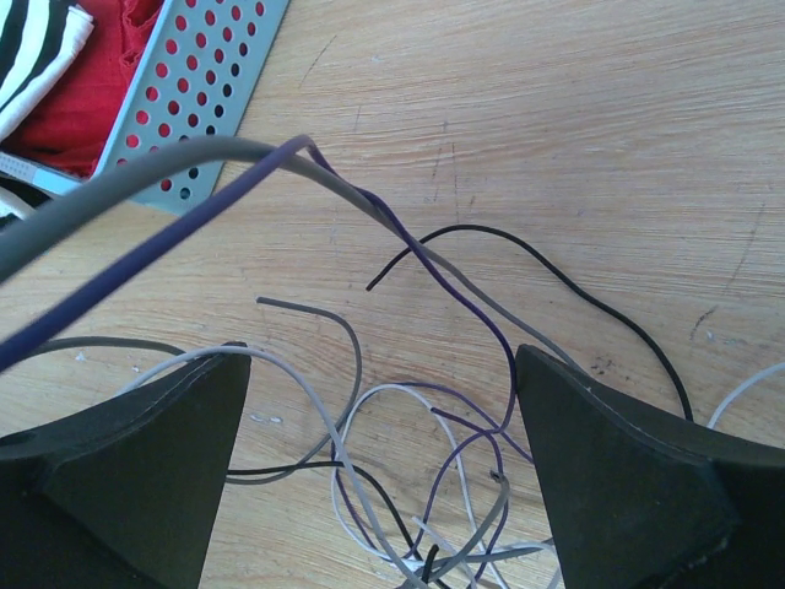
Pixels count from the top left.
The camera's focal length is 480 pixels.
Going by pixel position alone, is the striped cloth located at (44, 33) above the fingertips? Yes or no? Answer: Yes.
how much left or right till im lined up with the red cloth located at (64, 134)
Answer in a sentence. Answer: The side offset from the fingertips to the red cloth located at (64, 134) works out to 24.2 centimetres left.
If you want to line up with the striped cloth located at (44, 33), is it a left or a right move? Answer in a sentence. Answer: With respect to the fingers, the striped cloth located at (44, 33) is located on the left.
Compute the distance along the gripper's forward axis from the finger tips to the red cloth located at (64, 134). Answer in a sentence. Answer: Measured along the approach axis, the fingertips are short of the red cloth located at (64, 134) by 24.0 centimetres.
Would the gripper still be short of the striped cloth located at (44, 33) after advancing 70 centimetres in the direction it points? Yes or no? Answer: No
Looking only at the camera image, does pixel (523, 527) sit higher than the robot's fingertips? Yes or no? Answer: No.
